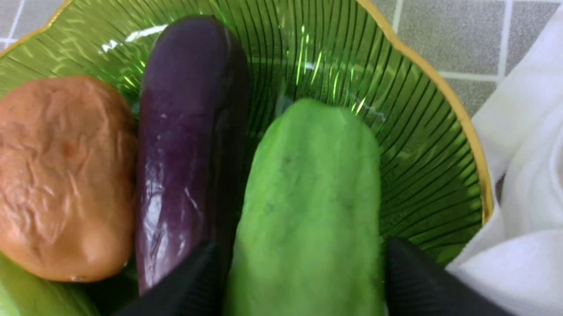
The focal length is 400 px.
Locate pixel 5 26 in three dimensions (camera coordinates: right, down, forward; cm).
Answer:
(-16.2, -8.1, 23.4)

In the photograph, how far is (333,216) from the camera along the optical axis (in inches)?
3.87

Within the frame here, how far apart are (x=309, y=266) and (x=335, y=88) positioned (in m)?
0.098

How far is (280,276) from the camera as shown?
9.2 centimetres

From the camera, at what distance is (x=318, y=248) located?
0.310ft

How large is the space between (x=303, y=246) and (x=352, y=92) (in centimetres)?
9.1

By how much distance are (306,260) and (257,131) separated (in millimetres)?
96

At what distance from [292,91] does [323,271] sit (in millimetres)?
104

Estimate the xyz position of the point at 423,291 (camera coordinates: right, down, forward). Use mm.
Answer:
(34, 31, 95)

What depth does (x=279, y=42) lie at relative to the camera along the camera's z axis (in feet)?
0.588

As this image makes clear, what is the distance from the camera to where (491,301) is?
3.26 inches

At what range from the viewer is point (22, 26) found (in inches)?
9.11

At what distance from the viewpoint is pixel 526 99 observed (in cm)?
15.3

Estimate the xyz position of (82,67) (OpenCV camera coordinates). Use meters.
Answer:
(-0.098, -0.047, 0.198)

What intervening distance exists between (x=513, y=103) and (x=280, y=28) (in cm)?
10.0

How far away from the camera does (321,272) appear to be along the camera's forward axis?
0.093 m

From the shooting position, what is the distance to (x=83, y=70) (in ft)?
0.650
